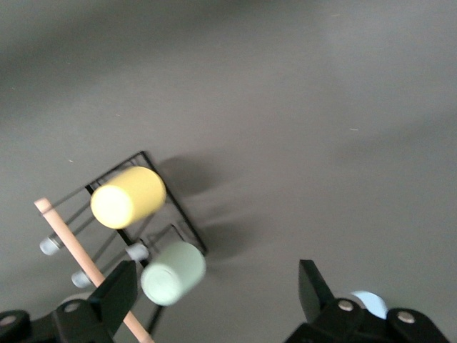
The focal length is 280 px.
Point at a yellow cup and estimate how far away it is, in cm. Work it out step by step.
Pixel: (128, 196)
Edge pixels: (96, 219), (159, 178)
Span in pixels = √((159 − 96)² + (219 − 178)²) = 75 px
Real span ≈ 10.1 cm
Depth = focal length × real span / span in pixels = 280 × 10.1 / 75 = 37.7 cm
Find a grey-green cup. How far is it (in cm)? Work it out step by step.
Pixel: (173, 273)
Edge pixels: (148, 298), (197, 249)
Span in pixels = √((197 − 148)² + (298 − 249)²) = 69 px
Real span ≈ 9.7 cm
Depth = focal length × real span / span in pixels = 280 × 9.7 / 69 = 39.4 cm
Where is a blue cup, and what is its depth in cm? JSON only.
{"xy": [368, 301], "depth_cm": 51.4}
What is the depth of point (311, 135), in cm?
45.1
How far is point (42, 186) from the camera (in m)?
0.520
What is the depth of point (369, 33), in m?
0.400
